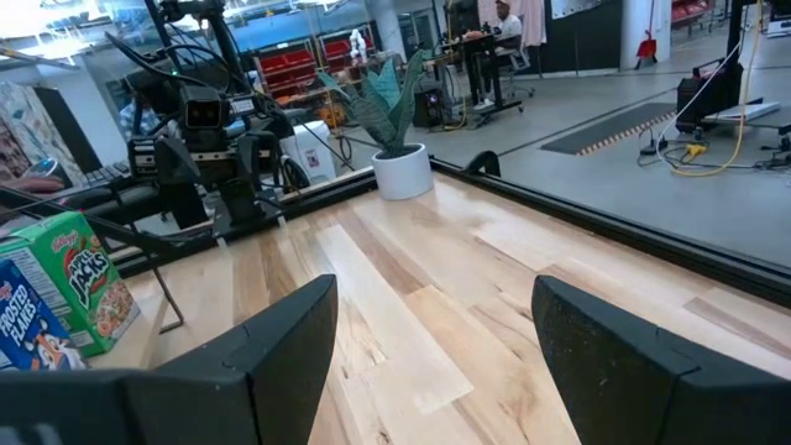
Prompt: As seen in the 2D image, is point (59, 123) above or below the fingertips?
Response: In the 2D image, point (59, 123) is above the fingertips.

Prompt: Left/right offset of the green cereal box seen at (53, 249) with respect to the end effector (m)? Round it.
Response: Estimate: 0.32 m left.

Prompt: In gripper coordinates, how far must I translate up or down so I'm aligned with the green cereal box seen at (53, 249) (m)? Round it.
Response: Move the gripper 0.09 m down.

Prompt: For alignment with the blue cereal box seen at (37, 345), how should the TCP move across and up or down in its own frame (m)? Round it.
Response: Move the gripper 0.25 m left and 0.11 m down.

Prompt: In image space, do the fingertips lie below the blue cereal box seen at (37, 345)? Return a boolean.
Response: False.

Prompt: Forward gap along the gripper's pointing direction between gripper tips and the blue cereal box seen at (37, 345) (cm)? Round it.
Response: Looks like 12 cm.

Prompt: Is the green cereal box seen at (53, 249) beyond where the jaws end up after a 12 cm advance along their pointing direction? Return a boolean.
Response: true

